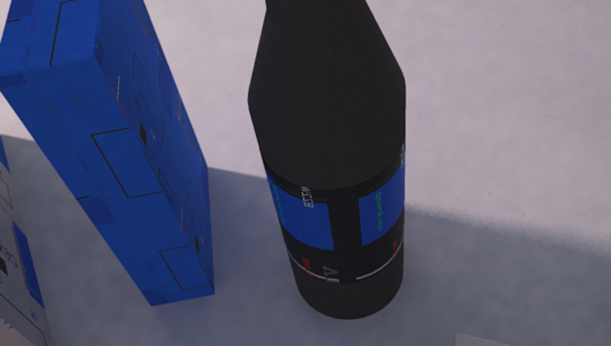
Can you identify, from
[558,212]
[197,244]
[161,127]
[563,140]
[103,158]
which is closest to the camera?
[103,158]

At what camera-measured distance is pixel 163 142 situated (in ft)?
0.928

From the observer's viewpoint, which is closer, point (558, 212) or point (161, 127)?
point (161, 127)

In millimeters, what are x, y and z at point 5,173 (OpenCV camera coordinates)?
(-195, 0, 402)

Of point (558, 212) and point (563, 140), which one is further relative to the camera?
point (563, 140)

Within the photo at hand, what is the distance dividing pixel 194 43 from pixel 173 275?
22.1 centimetres

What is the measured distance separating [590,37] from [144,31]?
31.0 cm

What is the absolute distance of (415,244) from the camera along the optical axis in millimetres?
346

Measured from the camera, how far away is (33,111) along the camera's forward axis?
0.220 m

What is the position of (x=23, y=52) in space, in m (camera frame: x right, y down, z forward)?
(-0.097, -0.041, 0.211)

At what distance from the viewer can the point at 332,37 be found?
0.194 metres

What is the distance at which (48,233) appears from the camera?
0.381 m

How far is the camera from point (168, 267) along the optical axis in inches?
12.30

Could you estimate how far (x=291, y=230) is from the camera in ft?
0.889

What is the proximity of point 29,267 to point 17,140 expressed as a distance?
12.0 cm

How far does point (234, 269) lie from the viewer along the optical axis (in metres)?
0.350

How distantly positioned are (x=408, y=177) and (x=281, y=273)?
97 millimetres

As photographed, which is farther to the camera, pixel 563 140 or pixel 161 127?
pixel 563 140

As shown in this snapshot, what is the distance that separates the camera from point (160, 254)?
302 mm

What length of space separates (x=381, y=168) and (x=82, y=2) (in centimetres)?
12.6

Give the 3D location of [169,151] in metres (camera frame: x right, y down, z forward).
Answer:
(-0.064, -0.010, 0.293)

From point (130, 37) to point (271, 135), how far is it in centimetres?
8.4

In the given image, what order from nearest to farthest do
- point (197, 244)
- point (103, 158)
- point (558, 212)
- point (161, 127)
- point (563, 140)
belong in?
1. point (103, 158)
2. point (161, 127)
3. point (197, 244)
4. point (558, 212)
5. point (563, 140)
